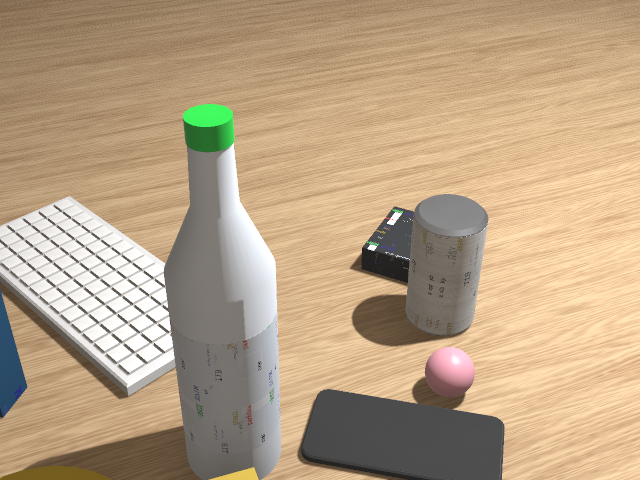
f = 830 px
### distance from camera to the surface at (74, 81)?
1.24 meters.

### Would the can at (445, 263) be more than 0.4 meters from the camera in this shot?
Yes.

### Find the distance between the bottle at (223, 312) and the keyboard at (91, 290).
0.32 meters.

### Kindly provide the distance between the can at (445, 263) and the ball at (449, 372).
0.10 meters.

